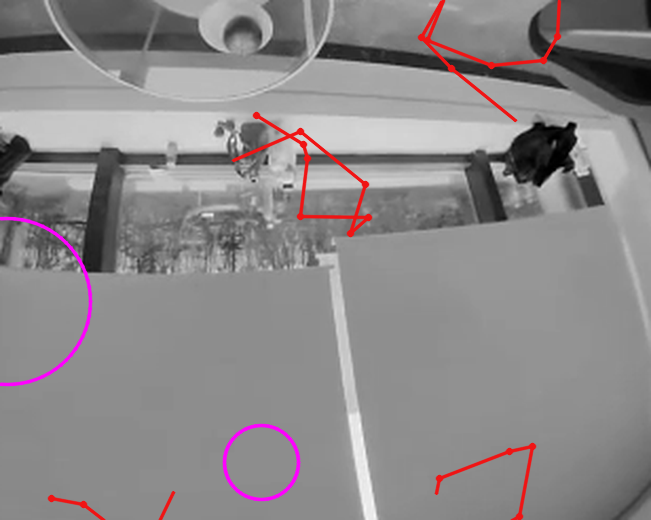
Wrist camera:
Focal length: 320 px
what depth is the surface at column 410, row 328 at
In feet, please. Around 4.1 feet.
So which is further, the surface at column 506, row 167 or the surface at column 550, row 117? The surface at column 506, row 167 is farther.
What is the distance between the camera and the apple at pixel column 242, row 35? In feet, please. Approximately 1.8 feet.
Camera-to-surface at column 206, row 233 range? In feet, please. It's roughly 4.5 feet from the lens.
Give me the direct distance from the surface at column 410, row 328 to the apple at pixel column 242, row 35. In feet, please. approx 3.7 feet
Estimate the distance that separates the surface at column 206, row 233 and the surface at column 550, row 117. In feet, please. Close to 6.0 feet.
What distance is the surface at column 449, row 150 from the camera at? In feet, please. Somewhere near 4.9 feet.
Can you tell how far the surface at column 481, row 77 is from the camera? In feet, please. Depth: 4.3 feet.
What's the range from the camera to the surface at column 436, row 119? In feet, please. Close to 3.9 feet.
